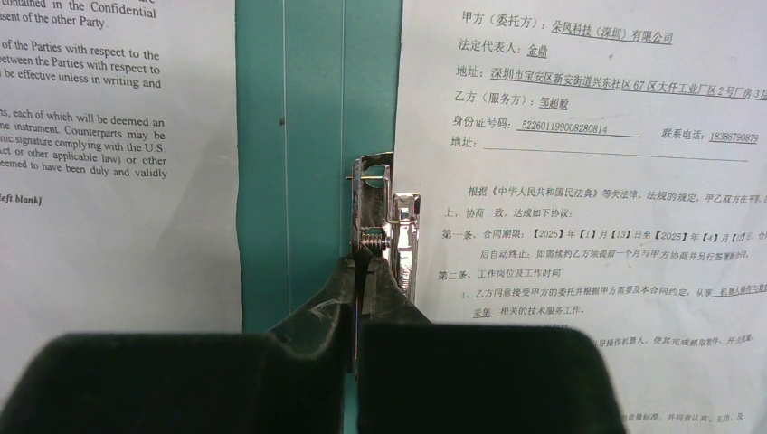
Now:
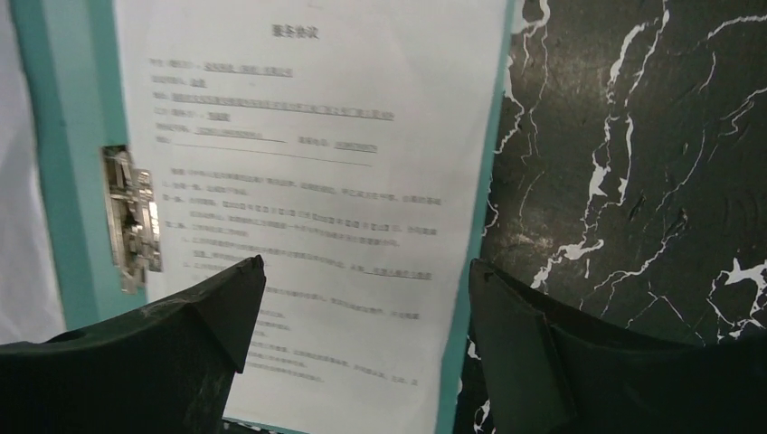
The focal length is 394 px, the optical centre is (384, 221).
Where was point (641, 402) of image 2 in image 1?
on the gripper
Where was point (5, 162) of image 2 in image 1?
out of view
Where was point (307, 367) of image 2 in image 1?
out of view
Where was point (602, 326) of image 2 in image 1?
on the gripper
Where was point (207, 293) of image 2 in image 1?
on the gripper
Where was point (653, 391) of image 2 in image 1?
on the gripper
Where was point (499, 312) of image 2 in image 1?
on the gripper
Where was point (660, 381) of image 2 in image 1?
on the gripper
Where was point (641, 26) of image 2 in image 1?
out of view
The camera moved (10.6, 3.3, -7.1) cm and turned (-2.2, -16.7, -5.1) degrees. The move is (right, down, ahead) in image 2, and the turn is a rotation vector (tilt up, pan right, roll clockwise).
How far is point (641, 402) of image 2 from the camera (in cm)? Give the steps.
Match in image 1: it moves with the camera, so can't triangulate
Depth ~ 5.5 cm
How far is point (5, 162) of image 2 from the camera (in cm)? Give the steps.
Match in image 1: out of view, so can't triangulate
Depth ~ 26.1 cm
